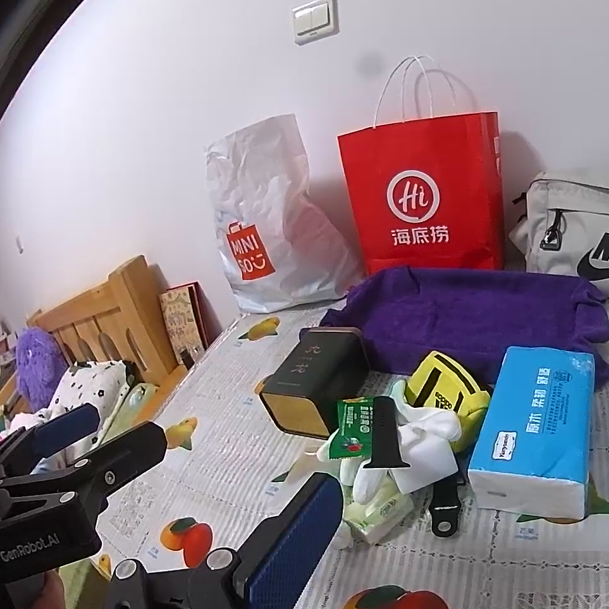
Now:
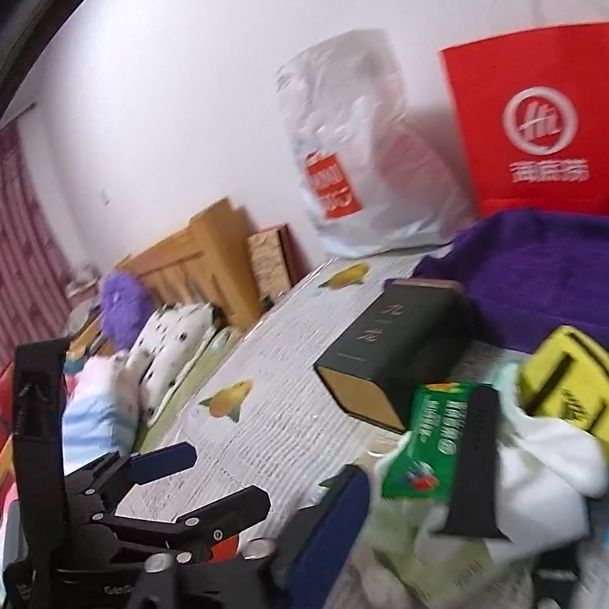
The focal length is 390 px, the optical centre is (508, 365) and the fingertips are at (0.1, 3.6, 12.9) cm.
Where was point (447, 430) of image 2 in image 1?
[363, 421]
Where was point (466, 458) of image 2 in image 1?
[377, 432]
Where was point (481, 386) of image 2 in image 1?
[380, 397]
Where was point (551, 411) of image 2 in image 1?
[428, 405]
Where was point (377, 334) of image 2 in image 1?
[304, 367]
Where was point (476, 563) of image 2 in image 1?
[392, 499]
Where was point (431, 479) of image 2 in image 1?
[358, 445]
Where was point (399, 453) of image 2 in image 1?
[335, 437]
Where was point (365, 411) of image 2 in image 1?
[298, 426]
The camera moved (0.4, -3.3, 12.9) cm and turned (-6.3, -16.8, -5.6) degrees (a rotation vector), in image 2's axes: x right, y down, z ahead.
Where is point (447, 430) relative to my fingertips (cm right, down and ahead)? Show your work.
Match in image 1: (363, 421)
Lens distortion: small
With the camera's turn undone = (363, 421) rotated by (6.3, 16.8, 5.6) degrees = (482, 367)
Disparity in y = 367 - 430 = -63 px
Pixels from centre = 367 - 365 = 2 px
Depth = (focal length * move down - pixels from centre * move ahead) / disparity = (390 * (-3.3) - 2 * 12.9) / (-63) = (-1287 - 25.8) / (-63) = -1312.8 / (-63) = 20.8 cm
Right of the camera = (x - centre x) * depth / focal length = (447 - 508) * 20.8 / 390 = -3.3 cm
Down from the camera = (y - centre y) * depth / focal length = (430 - 365) * 20.8 / 390 = 3.5 cm
From the fingertips = (right, down, depth) - fingertips = (-3.3, 3.5, 20.8) - (0.1, 3.6, 12.9) = (-3.4, -0.1, 7.9) cm
Between the fingers? no
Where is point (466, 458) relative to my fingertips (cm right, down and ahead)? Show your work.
Match in image 1: (377, 432)
Lens distortion: small
With the camera's turn undone = (377, 432) rotated by (6.3, 16.8, 5.6) degrees = (493, 379)
Disparity in y = 379 - 458 = -79 px
Pixels from centre = 379 - 365 = 14 px
Depth = (focal length * move down - pixels from centre * move ahead) / disparity = (390 * (-3.3) - 14 * 12.9) / (-79) = (-1287 - 180.6) / (-79) = -1467.6 / (-79) = 18.6 cm
Right of the camera = (x - centre x) * depth / focal length = (466 - 508) * 18.6 / 390 = -2.0 cm
Down from the camera = (y - centre y) * depth / focal length = (458 - 365) * 18.6 / 390 = 4.4 cm
From the fingertips = (right, down, depth) - fingertips = (-2.0, 4.4, 18.6) - (0.1, 3.6, 12.9) = (-2.1, 0.8, 5.7) cm
Between the fingers? no
